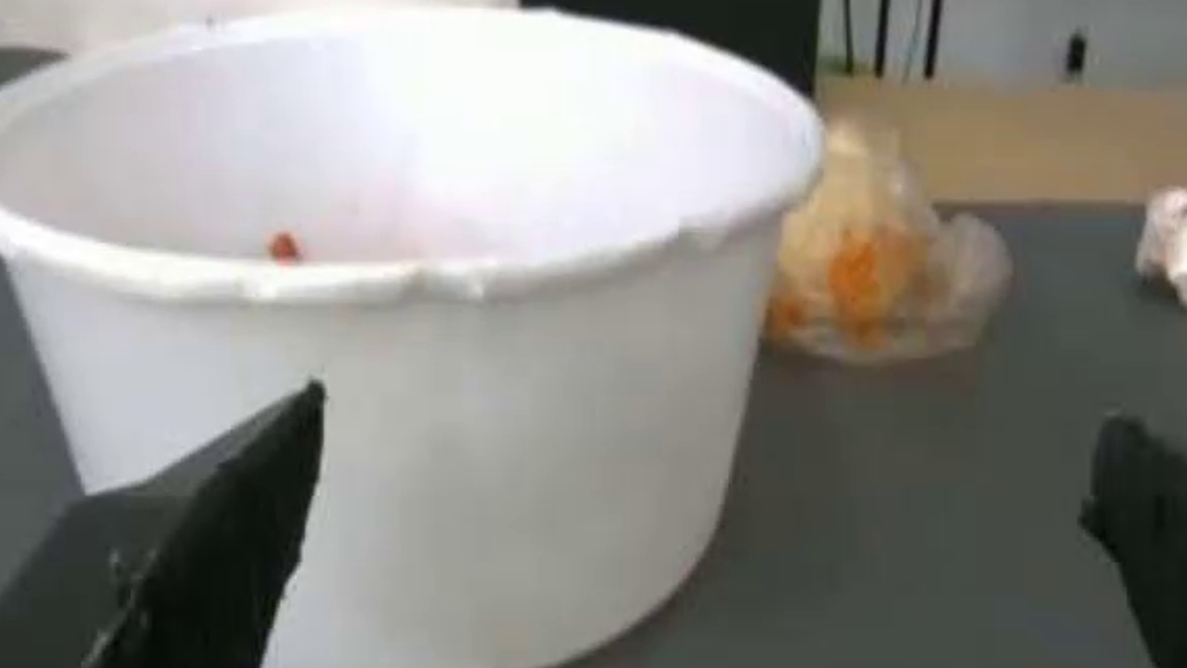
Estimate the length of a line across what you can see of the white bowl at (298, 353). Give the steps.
Actual size: about 16.8 cm
Opposite edges: (40, 353), (754, 353)
Size in pixels = 754 - 40 = 714 px
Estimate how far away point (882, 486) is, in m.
0.330
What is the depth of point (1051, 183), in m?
0.588
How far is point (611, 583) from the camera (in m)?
0.252
